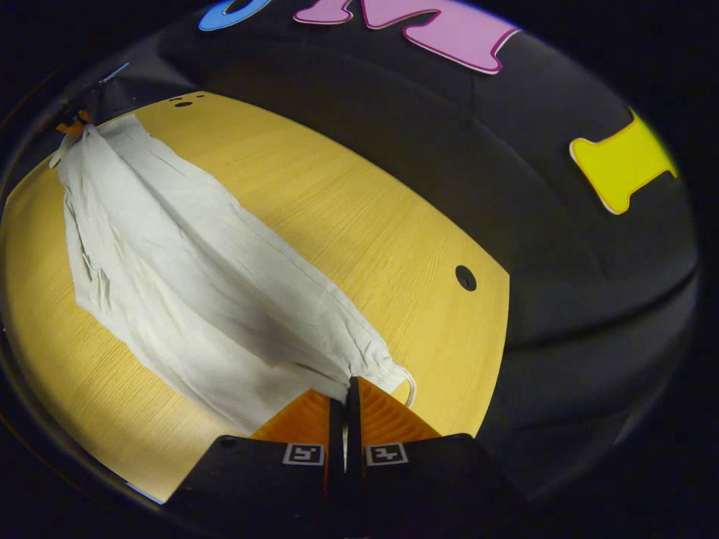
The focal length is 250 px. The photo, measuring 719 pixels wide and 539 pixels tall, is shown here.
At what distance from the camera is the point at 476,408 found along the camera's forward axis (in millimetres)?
256

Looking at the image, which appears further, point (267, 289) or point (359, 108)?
point (359, 108)

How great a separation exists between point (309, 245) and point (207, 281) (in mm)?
130

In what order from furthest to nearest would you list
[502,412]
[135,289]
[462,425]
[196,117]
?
[502,412] > [196,117] > [462,425] > [135,289]

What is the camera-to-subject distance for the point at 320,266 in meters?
0.27

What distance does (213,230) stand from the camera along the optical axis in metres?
0.22

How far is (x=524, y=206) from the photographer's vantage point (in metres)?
0.37

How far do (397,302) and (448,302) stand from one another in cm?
9.2

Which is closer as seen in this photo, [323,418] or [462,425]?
[323,418]

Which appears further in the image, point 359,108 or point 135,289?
point 359,108

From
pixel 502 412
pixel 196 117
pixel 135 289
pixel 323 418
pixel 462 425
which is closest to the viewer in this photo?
pixel 323 418

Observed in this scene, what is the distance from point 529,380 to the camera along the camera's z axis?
42.7cm

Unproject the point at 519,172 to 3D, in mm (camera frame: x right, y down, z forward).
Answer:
(281, -191, 319)

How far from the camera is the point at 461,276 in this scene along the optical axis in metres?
0.38

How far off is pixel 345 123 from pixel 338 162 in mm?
105

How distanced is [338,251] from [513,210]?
358 millimetres

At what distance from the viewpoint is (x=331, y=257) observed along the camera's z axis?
28.6 cm

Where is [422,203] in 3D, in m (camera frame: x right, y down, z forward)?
(0.126, -0.146, 0.449)

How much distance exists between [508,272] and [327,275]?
1.547 ft

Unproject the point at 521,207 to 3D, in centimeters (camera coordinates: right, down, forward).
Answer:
(31.4, -13.6, 37.4)

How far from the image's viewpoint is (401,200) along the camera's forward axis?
422mm

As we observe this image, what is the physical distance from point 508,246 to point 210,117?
739 millimetres

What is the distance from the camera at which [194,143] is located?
0.29m
